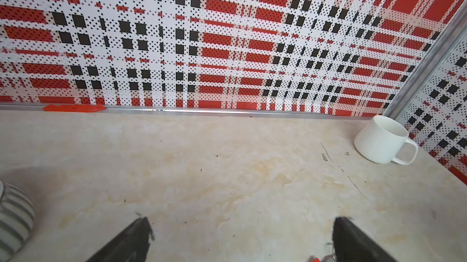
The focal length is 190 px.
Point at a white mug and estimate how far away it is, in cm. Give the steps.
Position in the image: (380, 139)
Endpoints: (365, 126), (410, 163)
Span in pixels = sqrt((410 - 365)^2 + (163 - 126)^2) = 58 px
Actual span: about 14.2 cm
Distance = focal length * actual span / span in pixels = 190 * 14.2 / 58 = 46.5 cm
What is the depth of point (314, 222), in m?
0.34
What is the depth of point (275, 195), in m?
0.36
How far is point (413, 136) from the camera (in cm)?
67.2
